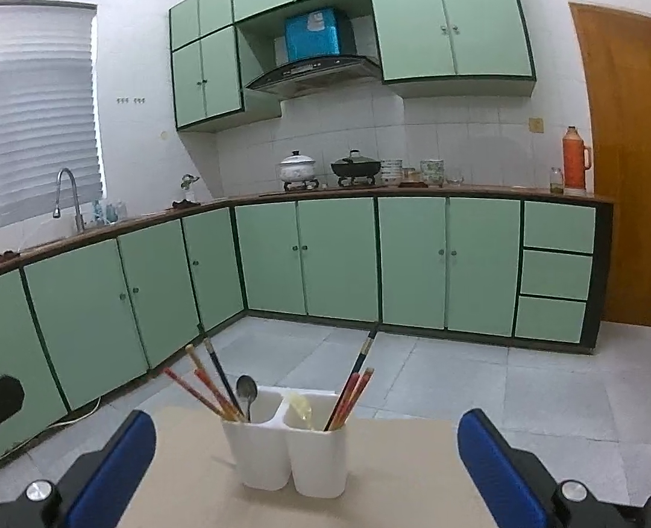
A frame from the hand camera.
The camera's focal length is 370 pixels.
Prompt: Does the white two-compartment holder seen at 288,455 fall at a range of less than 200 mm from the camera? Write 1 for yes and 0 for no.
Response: 0

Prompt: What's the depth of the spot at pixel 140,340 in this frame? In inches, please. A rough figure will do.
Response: 64

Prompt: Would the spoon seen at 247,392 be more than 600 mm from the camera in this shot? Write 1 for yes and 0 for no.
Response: 0

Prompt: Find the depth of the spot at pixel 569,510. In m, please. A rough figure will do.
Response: 0.06

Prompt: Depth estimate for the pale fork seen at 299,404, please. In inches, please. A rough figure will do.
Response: 17

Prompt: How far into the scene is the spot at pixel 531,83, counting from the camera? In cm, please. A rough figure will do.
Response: 149

